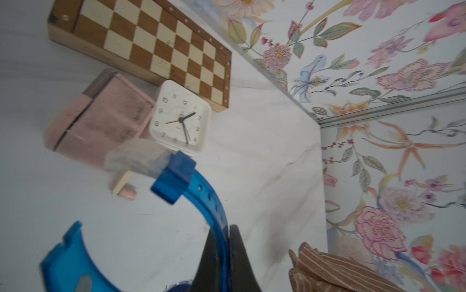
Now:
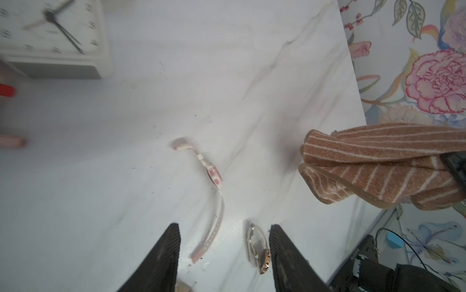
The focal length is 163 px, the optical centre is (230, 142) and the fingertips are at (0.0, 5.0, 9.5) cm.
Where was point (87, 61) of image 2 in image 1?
[186, 149]
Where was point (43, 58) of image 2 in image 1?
[166, 144]
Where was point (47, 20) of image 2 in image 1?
[179, 121]
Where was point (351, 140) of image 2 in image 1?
[333, 265]
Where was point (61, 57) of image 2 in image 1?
[176, 145]
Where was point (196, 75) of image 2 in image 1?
[234, 170]
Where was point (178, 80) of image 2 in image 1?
[224, 171]
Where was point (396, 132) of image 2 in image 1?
[363, 273]
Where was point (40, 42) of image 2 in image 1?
[170, 132]
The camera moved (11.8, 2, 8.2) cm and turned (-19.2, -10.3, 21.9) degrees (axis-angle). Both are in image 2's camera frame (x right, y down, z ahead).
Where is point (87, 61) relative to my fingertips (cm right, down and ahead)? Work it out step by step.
Same point in image 1: (186, 149)
Lens distortion: small
Corrected for the turn = (186, 149) rotated by (19.2, 10.3, -21.9) degrees = (210, 106)
Disparity in x = 210 - 87 = 123 px
Pixels from centre = 210 - 230 = -20 px
Depth = (focal length * move right - pixels from centre * move ahead) / disparity = (163 * 11.8 - (-20) * 8.2) / 123 = (1923.4 - (-164)) / 123 = 2087.4 / 123 = 17.0 cm
Right of the camera: about -15.0 cm
Down from the camera: about -7.9 cm
From the fingertips = (right, down, depth) - fingertips = (-15.0, -7.9, 17.0) - (0.0, 5.0, 9.5) = (-15.0, -12.9, 7.5) cm
Is that point where the fingertips would close? no
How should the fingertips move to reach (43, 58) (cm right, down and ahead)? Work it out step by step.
Same point in image 1: (166, 144)
Lens distortion: small
Corrected for the turn = (166, 144) rotated by (19.2, 10.3, -21.9) degrees = (191, 109)
Disparity in x = 191 - 43 = 148 px
Pixels from centre = 191 - 230 = -39 px
Depth = (focal length * move right - pixels from centre * move ahead) / disparity = (163 * 11.8 - (-39) * 8.2) / 148 = (1923.4 - (-319.8)) / 148 = 2243.2 / 148 = 15.2 cm
Right of the camera: about -17.5 cm
Down from the camera: about -7.3 cm
From the fingertips = (right, down, depth) - fingertips = (-17.5, -7.3, 15.2) - (0.0, 5.0, 9.5) = (-17.5, -12.3, 5.7) cm
Is that point where the fingertips would close? no
